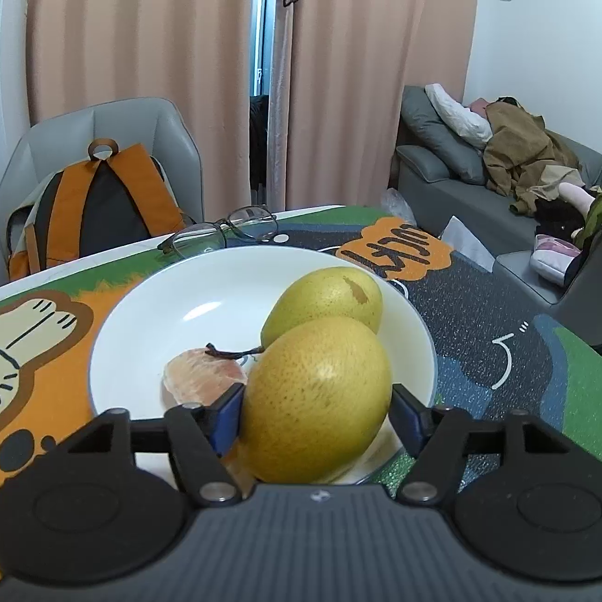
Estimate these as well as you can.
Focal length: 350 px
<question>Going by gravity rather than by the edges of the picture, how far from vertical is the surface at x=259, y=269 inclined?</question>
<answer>51 deg</answer>
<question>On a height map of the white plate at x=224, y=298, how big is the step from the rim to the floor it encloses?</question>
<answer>1.3 in</answer>
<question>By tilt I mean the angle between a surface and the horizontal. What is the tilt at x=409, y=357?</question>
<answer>45 deg</answer>
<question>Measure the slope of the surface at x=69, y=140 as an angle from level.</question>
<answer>55 deg</answer>
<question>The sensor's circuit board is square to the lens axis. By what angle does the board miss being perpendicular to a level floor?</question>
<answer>37 deg</answer>
